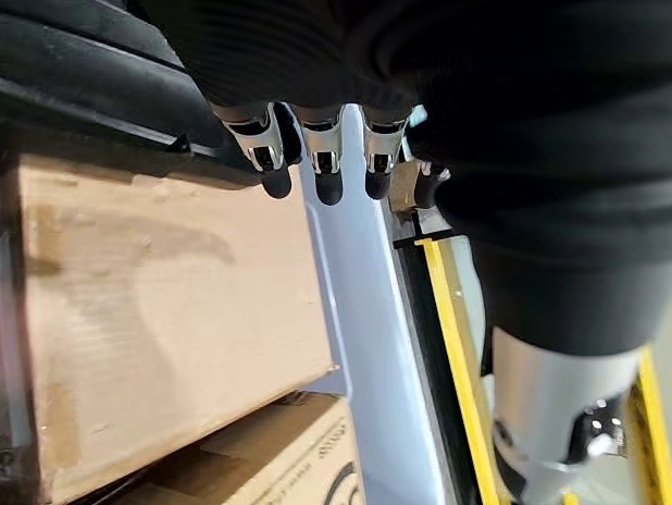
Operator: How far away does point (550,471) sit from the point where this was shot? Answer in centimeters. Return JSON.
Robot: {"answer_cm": 6.8}
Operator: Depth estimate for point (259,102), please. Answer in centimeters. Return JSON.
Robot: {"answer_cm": 10.3}
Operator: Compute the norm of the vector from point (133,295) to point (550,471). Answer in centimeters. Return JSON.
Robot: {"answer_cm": 20.4}
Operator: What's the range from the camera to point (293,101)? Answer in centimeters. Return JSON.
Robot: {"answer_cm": 9.7}
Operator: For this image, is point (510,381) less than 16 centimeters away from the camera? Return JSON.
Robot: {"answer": true}
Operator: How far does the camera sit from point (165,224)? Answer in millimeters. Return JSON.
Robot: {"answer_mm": 223}
